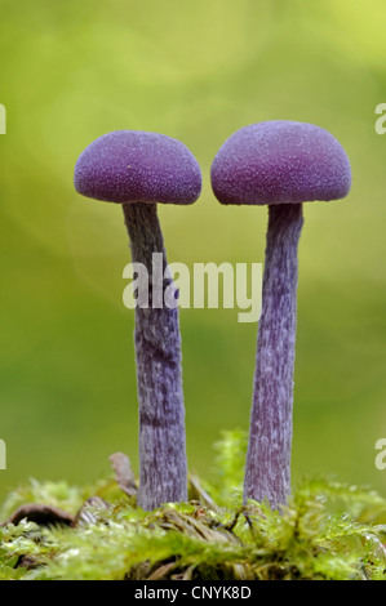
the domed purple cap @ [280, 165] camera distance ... 12.8 centimetres.
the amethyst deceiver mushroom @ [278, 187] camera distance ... 12.8 centimetres.
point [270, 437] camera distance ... 13.9 centimetres.
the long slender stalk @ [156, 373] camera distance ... 14.3 centimetres.
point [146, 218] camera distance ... 14.0 centimetres.
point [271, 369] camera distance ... 13.9 centimetres.
